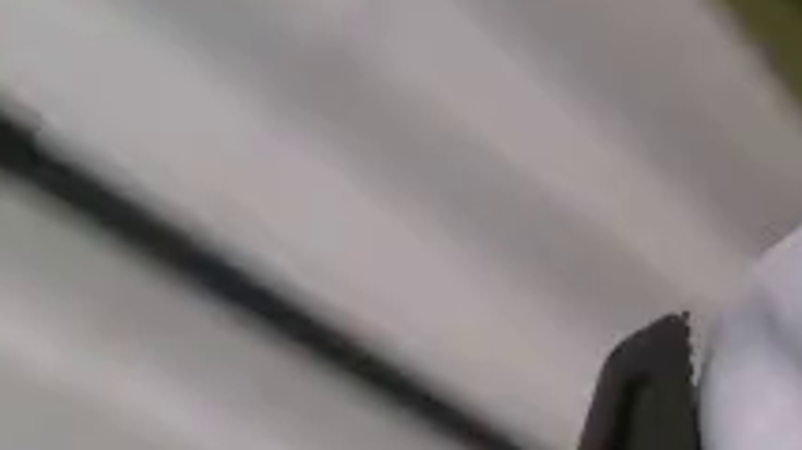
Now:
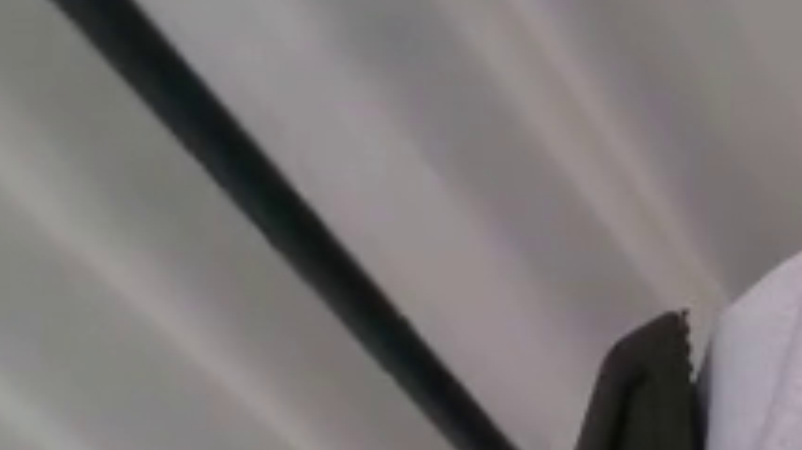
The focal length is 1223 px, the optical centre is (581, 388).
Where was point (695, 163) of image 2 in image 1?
[641, 122]
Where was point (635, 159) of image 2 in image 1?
[584, 135]
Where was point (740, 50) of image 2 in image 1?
[653, 3]
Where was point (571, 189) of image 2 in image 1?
[532, 181]
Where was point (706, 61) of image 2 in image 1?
[624, 23]
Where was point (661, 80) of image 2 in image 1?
[587, 54]
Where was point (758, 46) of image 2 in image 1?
out of view
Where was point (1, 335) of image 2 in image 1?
out of view
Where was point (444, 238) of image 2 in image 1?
[427, 263]
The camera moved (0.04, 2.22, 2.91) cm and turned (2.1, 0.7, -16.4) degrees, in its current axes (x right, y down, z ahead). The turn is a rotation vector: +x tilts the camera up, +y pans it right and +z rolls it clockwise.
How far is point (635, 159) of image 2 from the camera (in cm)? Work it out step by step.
In image 1: (584, 135)
Lens distortion: small
With the camera's turn undone = (584, 135) rotated by (-2.1, -0.7, 16.4) degrees = (634, 190)
Shift in y = 190 - 159 = 31 px
Pixels from centre = 190 - 388 = -198 px
Depth = (focal length * move down - pixels from centre * move ahead) / shift = (1223 * 2.22 - (-198) * 2.91) / 31 = (2715.06 - (-576.18)) / 31 = 3291.24 / 31 = 106.2 cm
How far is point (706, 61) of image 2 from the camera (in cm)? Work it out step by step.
In image 1: (624, 23)
Lens distortion: small
With the camera's turn undone = (624, 23) rotated by (-2.1, -0.7, 16.4) degrees = (703, 95)
Shift in y = 95 - 61 = 34 px
Pixels from centre = 95 - 388 = -293 px
Depth = (focal length * move down - pixels from centre * move ahead) / shift = (1223 * 2.22 - (-293) * 2.91) / 34 = (2715.06 - (-852.63)) / 34 = 3567.69 / 34 = 104.9 cm
